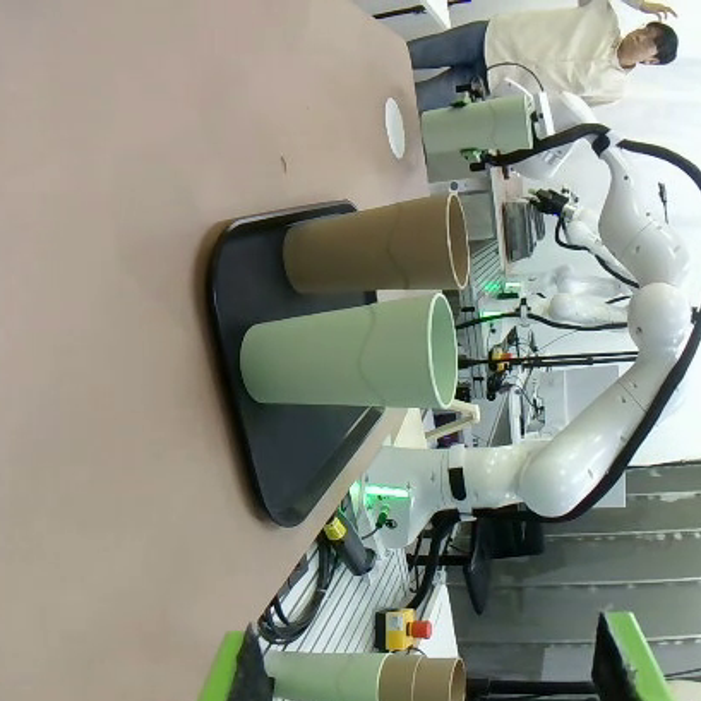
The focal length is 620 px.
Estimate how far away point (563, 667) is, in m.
3.480
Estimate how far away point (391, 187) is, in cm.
87.7
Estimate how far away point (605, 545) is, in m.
4.319
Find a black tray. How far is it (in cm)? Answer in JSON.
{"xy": [297, 446], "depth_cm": 59.7}
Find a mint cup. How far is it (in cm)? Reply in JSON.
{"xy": [388, 352], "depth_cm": 41.6}
